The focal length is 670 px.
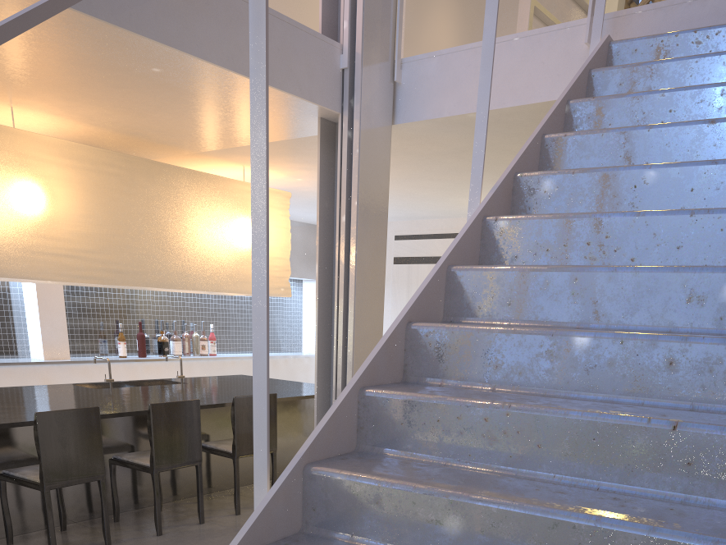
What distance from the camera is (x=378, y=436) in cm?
91

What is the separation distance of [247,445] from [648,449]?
70.0 inches

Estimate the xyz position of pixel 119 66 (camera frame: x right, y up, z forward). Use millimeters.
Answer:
(-584, 451, 1953)

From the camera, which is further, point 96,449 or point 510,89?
point 510,89

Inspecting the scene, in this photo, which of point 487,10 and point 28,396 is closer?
point 487,10

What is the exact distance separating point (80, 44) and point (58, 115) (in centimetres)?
69

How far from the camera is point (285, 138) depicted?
2579mm

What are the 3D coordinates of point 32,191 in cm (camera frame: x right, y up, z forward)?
(-101, 22, 234)

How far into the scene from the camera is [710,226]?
107 cm

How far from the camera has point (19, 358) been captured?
3380 millimetres

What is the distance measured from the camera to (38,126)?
8.52ft

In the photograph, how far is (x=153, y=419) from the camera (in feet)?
6.65

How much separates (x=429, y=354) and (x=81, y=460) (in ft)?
4.21

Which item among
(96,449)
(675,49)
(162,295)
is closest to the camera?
(675,49)

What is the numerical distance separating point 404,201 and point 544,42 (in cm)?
172

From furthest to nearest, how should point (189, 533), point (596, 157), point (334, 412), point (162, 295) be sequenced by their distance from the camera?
point (162, 295) > point (189, 533) > point (596, 157) > point (334, 412)

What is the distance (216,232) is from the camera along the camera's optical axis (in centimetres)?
290

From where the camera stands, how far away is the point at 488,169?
2.90 metres

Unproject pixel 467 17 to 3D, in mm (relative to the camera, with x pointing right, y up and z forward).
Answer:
(521, 1162, 4096)

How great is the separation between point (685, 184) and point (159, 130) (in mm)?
1807

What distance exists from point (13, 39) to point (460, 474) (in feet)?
4.96

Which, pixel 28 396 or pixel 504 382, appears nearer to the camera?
pixel 504 382

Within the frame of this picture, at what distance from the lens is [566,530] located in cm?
64
